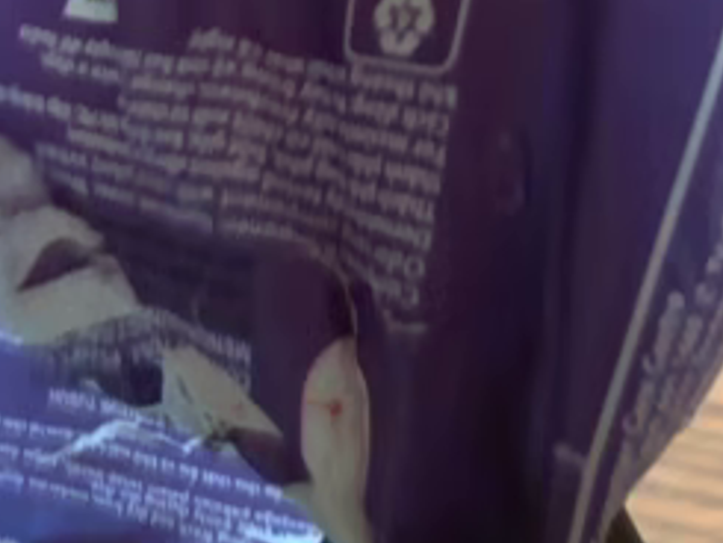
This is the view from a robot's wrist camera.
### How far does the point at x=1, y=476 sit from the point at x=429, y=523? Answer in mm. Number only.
102

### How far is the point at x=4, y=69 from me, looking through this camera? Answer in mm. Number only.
146

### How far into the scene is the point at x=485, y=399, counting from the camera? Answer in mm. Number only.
71

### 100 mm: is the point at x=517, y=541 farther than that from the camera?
No.

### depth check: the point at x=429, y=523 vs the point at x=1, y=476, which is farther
point at x=1, y=476

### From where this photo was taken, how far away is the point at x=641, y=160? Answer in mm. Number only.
63

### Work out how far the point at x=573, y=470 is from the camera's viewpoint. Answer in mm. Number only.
68

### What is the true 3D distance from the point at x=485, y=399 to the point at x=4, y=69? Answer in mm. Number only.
105

